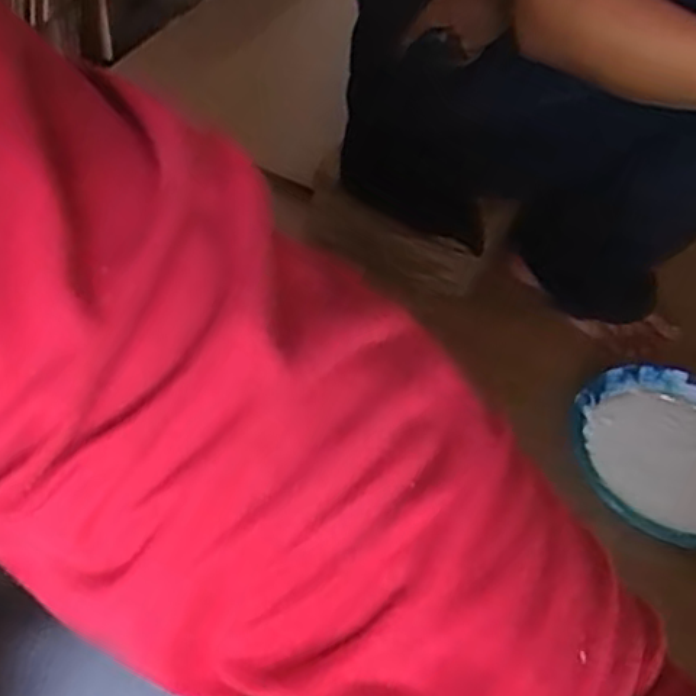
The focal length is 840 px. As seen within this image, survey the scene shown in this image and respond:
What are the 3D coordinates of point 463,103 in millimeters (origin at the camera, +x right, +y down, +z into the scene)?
(114, -243, 871)

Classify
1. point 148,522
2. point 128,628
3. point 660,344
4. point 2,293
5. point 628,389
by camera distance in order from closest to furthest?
point 2,293 < point 148,522 < point 128,628 < point 628,389 < point 660,344

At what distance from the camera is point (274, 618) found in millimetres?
191

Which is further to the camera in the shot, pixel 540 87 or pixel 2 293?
pixel 540 87

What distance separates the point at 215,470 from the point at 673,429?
76.4 cm

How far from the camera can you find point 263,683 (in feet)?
0.644

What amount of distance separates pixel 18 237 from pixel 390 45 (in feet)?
2.672

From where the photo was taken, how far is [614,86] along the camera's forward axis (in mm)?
734

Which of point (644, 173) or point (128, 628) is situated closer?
point (128, 628)

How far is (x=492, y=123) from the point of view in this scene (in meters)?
0.854

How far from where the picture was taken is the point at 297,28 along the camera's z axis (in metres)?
1.461

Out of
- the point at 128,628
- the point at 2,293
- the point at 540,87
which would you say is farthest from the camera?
the point at 540,87

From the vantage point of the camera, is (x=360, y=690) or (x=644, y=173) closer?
(x=360, y=690)

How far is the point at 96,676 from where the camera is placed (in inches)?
10.07

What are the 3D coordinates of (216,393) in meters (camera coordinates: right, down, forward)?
(-0.027, 0.009, 0.168)

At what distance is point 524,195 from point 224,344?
79.2cm

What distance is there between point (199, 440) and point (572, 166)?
73.3 centimetres

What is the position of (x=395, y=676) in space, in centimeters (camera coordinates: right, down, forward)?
(1.0, 7.2, 17.9)

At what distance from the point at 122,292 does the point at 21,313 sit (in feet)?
0.064

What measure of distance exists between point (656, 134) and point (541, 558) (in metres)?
0.638

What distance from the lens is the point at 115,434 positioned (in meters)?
0.164

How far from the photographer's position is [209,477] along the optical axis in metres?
0.174

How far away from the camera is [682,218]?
83.5 centimetres
